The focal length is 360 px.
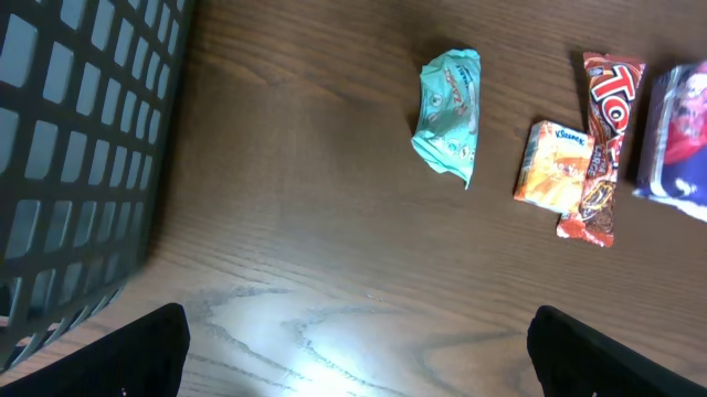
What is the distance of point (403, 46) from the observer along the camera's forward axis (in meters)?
0.343

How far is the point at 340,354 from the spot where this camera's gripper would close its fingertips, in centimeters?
25.8

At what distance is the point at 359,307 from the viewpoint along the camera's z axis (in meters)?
0.331

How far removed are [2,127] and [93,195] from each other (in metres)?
0.077

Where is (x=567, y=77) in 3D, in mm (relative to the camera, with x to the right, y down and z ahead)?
(209, -121, 354)

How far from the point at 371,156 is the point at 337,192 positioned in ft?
0.154

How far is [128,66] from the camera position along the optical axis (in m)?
0.218

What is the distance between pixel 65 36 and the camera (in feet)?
0.523

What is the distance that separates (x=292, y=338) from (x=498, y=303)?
0.644 feet

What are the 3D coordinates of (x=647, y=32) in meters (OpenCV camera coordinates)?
(0.297, -0.170, 0.361)

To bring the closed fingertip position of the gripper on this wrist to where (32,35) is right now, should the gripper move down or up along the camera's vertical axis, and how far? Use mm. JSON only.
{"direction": "up", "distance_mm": 99}

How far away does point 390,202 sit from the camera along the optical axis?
1.105ft

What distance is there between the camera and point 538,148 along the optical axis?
12.61 inches

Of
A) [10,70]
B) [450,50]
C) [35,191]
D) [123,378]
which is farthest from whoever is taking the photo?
[450,50]

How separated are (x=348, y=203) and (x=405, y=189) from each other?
5.6cm

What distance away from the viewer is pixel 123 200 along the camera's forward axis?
0.245 meters

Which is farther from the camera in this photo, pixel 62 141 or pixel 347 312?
pixel 347 312

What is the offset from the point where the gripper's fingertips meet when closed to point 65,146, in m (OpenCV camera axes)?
(-0.141, -0.060, 0.078)

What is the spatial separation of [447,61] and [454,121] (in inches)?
2.10

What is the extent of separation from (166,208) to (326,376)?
0.692 feet

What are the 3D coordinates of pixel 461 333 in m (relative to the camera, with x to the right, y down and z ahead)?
(0.099, 0.127, 0.337)

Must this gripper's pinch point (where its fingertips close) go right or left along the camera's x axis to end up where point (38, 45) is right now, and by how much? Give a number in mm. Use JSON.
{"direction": "left", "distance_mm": 129}

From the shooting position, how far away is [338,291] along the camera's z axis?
330mm

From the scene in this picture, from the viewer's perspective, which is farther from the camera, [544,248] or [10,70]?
[544,248]

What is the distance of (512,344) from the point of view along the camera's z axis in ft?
1.115

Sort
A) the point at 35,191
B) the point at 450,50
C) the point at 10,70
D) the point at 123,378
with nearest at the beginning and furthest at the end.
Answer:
1. the point at 123,378
2. the point at 10,70
3. the point at 35,191
4. the point at 450,50
